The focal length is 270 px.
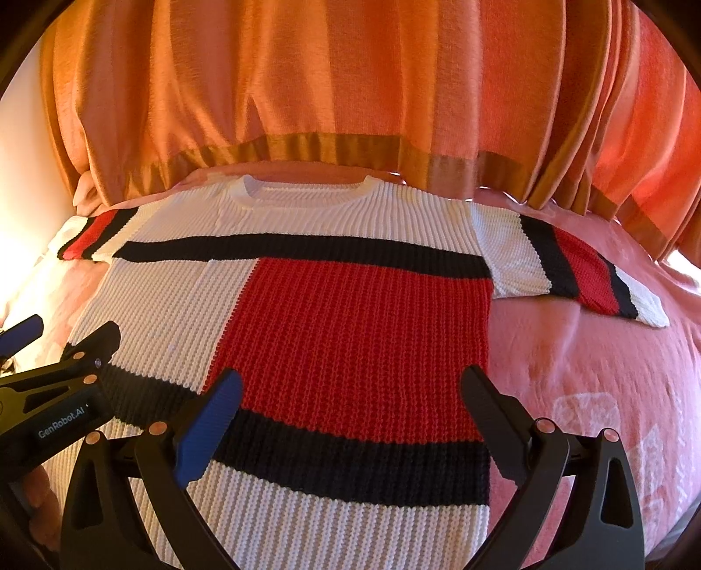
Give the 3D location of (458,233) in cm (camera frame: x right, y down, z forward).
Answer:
(12.9, -7.4, 31.0)

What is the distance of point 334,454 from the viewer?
0.16m

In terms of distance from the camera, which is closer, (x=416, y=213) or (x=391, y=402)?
(x=391, y=402)

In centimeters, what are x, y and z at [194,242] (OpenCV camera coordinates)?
(-20.6, -6.6, 30.4)

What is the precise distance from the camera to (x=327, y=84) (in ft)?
1.07

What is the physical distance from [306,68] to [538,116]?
1.222 feet

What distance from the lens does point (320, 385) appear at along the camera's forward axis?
0.642 feet

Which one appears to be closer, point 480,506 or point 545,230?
point 480,506

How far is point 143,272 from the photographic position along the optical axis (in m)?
0.27

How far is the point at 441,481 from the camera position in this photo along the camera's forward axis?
0.473 feet

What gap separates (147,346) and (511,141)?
57.3 cm

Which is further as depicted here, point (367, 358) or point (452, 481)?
point (367, 358)

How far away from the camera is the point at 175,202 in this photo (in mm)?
381

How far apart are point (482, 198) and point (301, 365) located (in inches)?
15.40

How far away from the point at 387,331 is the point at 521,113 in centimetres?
40.7

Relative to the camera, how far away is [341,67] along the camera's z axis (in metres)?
0.30

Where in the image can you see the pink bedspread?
(592, 372)

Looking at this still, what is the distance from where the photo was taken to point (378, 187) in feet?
1.23
